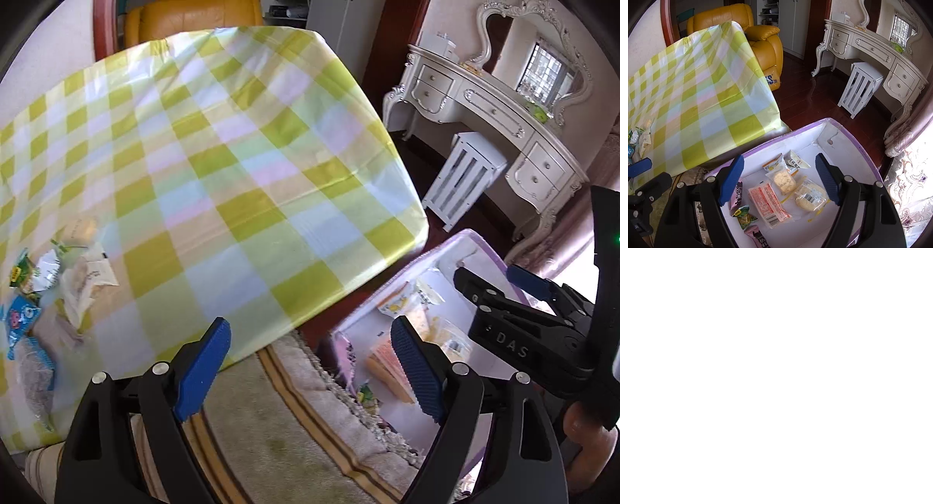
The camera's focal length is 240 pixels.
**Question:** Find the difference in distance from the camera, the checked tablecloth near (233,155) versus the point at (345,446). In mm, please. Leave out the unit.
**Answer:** 169

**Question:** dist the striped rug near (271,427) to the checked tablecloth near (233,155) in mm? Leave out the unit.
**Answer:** 296

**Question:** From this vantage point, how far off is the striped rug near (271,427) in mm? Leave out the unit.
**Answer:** 117

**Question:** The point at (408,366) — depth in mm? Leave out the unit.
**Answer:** 90

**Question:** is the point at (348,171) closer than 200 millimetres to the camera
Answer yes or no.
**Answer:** no

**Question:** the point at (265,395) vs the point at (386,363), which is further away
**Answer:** point at (386,363)

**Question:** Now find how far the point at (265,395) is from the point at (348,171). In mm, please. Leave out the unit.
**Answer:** 263

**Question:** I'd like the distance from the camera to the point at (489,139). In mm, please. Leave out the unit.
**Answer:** 1000

